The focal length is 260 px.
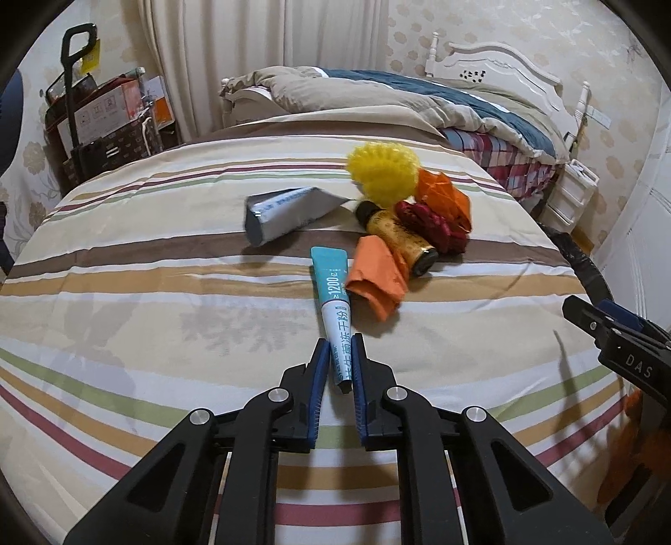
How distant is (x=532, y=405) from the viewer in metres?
0.109

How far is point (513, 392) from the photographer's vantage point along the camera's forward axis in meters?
0.116

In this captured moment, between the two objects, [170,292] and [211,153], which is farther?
[211,153]

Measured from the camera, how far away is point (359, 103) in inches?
17.28

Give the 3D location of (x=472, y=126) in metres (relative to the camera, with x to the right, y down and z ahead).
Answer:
(0.372, -0.427, 0.541)

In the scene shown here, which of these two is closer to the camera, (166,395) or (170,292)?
(166,395)

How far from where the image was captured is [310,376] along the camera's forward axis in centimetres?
8.7

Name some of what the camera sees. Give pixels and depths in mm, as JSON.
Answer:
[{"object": "orange wrapper", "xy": [377, 281], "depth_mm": 140}, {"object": "teal tube", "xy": [334, 310], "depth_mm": 130}, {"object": "striped cloth", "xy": [125, 293], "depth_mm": 146}]

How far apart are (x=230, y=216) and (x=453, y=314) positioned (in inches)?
7.54

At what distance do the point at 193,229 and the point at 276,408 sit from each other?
0.183 m

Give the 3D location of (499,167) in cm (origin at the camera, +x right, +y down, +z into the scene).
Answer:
(58.8, -41.5, 72.6)

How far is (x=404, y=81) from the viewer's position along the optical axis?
1.153 meters

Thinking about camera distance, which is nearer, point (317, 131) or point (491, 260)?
point (491, 260)

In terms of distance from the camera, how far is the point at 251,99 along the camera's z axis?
0.839 meters

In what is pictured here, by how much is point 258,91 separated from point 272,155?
2.373ft

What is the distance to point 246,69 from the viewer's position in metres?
1.289

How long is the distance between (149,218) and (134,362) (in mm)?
161

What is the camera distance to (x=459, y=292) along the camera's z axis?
16.4 cm
